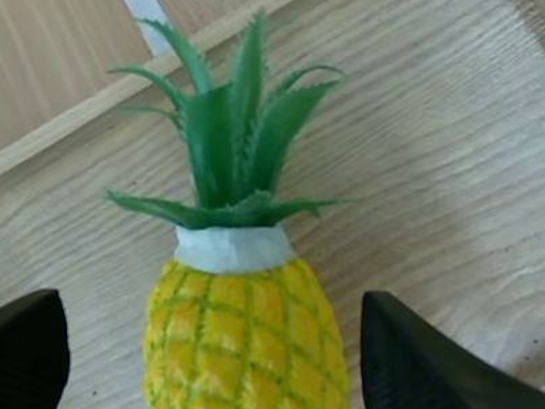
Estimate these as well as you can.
The surface at (409, 294) lies at roughly 180 mm from the camera.
Seen from the camera, the surface at (370, 34) lies at a depth of 185 mm.
The surface at (108, 252) is at a depth of 202 mm.
